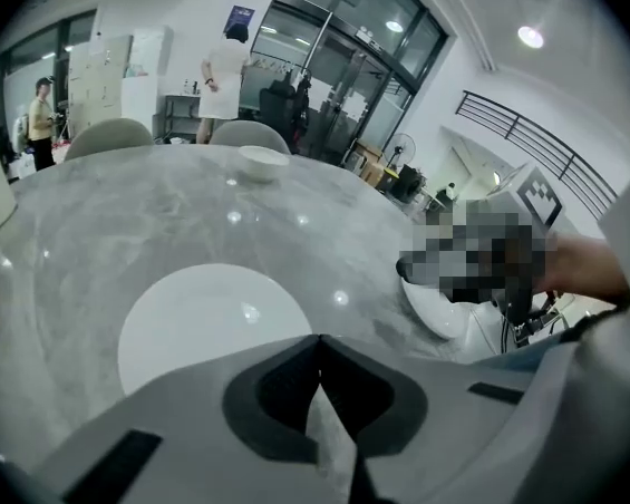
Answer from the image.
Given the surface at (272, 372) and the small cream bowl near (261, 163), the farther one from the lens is the small cream bowl near (261, 163).
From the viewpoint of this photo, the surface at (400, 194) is 3599 millimetres away.
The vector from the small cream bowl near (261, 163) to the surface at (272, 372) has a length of 308 millimetres.
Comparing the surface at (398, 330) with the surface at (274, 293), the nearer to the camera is the surface at (274, 293).
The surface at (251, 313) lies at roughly 144 millimetres from the camera.
